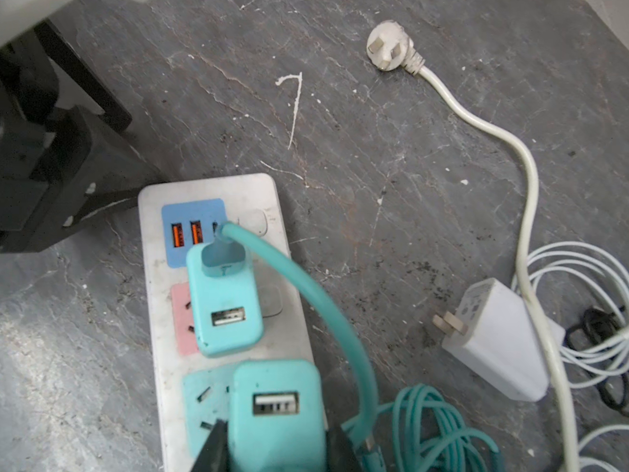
If the white three-pin plug at pixel x=389, y=52 were turned to face toward the white power strip at pixel x=161, y=366, which way would it face in the image, left or right?
left
To stop the white three-pin plug at pixel x=389, y=52 from being pushed sideways into the teal plug at pixel x=273, y=390, which side of the white three-pin plug at pixel x=389, y=52 should a stopper go on, left or right, as the camera sees it?
left
Would a right-to-left scan of this photo reach the white power strip at pixel x=161, y=366 before the teal plug at pixel x=273, y=390?
no
After turning the picture upside down, would the white three-pin plug at pixel x=389, y=52 end up nearer the top edge than the teal plug at pixel x=273, y=390?
no
